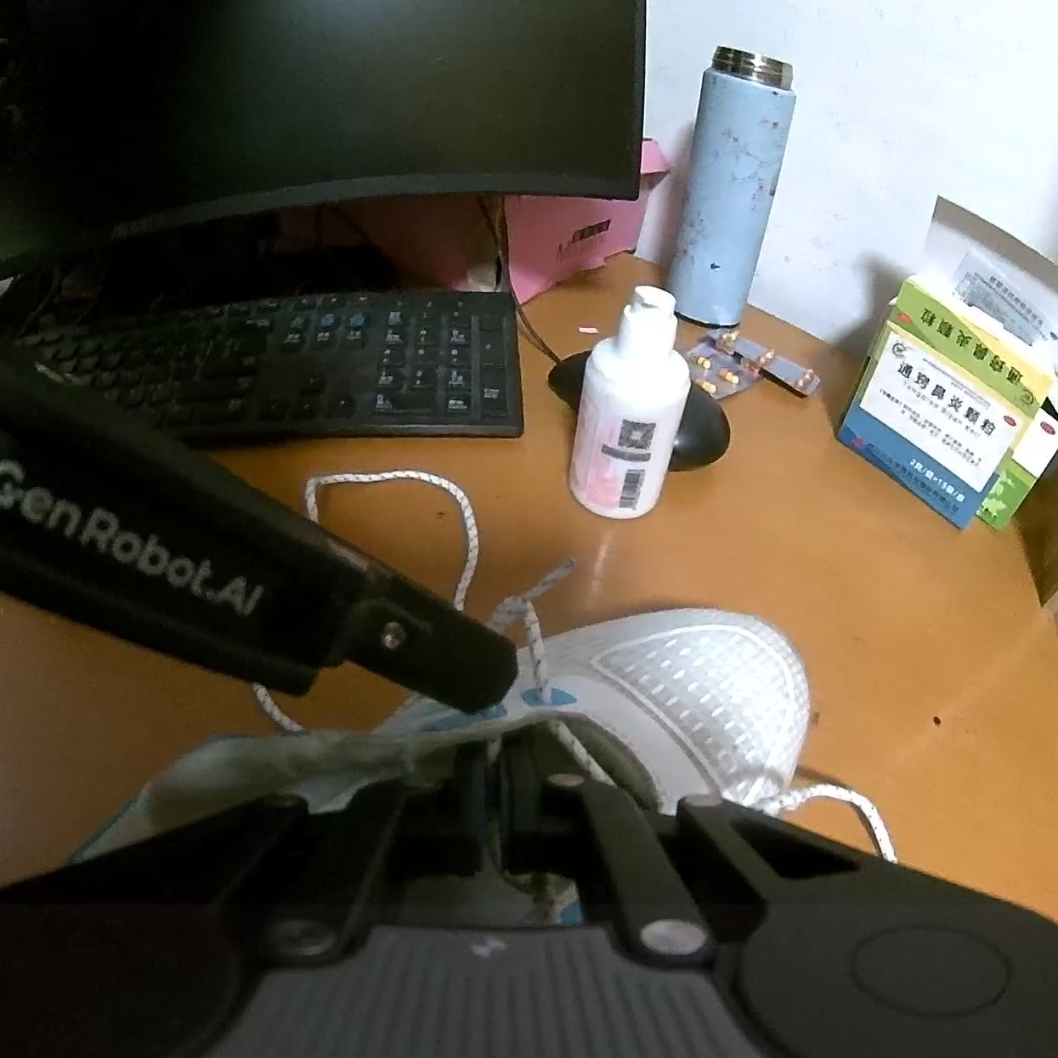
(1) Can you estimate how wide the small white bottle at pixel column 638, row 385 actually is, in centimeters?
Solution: 4.3 cm or so.
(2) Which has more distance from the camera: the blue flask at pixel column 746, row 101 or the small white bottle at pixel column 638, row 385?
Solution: The blue flask sits farther back.
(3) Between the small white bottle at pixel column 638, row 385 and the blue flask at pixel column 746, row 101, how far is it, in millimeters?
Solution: Estimated: 255 mm.
